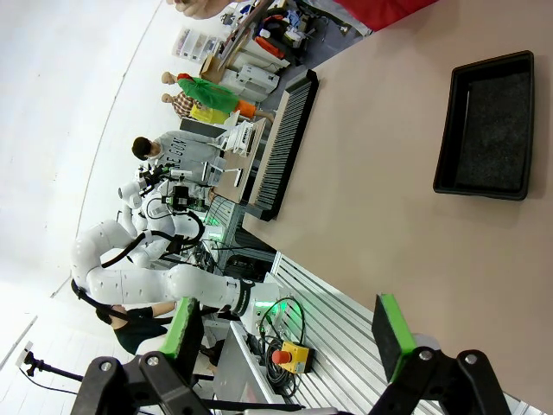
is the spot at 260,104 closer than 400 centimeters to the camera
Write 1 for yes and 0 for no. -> 0
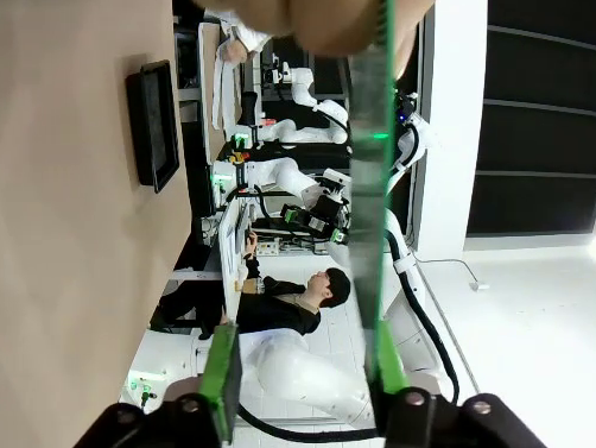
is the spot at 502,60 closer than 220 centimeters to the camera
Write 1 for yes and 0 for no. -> 0
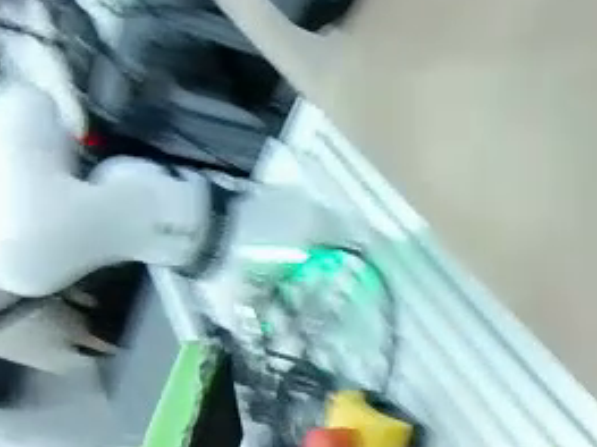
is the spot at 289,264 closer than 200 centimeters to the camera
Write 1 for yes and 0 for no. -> 1
